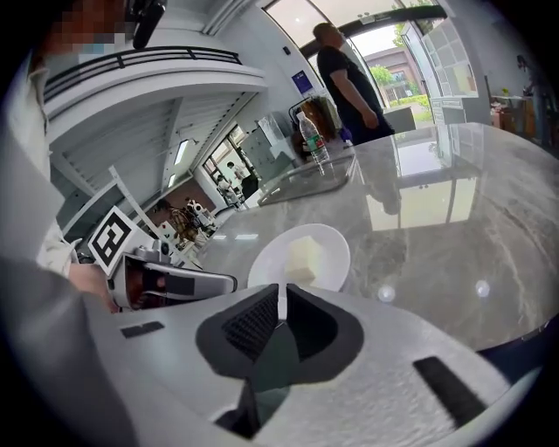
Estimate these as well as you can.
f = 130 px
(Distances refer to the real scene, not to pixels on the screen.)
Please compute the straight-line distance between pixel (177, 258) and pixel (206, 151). 4.3 metres
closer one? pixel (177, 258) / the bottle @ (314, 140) the bottle @ (314, 140)
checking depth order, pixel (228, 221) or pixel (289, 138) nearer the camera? pixel (228, 221)
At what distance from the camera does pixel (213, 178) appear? 4.6 metres
